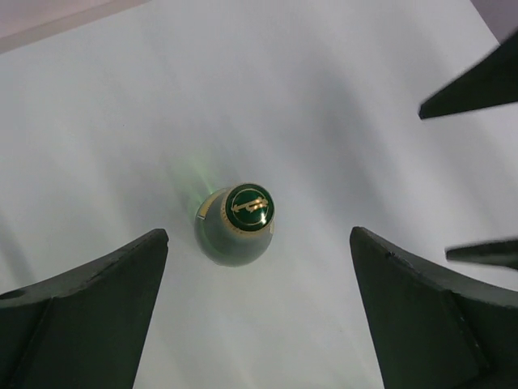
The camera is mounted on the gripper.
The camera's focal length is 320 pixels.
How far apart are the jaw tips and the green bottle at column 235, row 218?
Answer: 0.6 in.
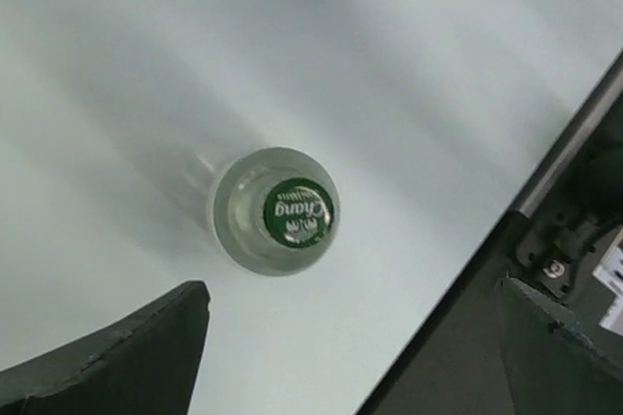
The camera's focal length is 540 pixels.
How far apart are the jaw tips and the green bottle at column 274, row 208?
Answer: 2.4 in.
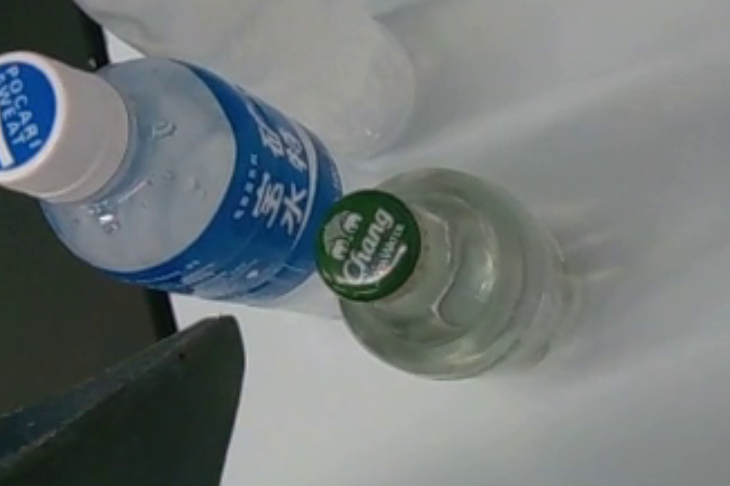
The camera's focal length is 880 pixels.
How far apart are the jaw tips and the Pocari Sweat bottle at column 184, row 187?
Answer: 4.2 in.
